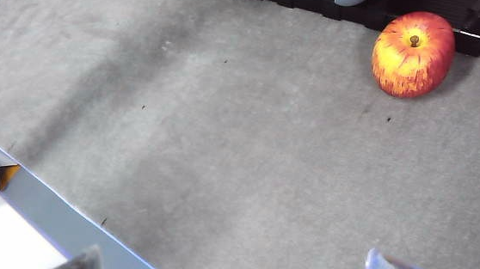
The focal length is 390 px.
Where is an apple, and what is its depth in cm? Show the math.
Location: (413, 53)
Endpoints: (413, 12), (413, 96)
Size in the image = 96 - 12 = 84 px
Real size ≈ 7.4 cm
Depth = focal length * real size / size in the image = 390 * 7.4 / 84 = 34.4 cm
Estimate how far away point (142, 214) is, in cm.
43.6
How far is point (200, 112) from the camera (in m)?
0.472
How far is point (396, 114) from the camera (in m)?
0.389
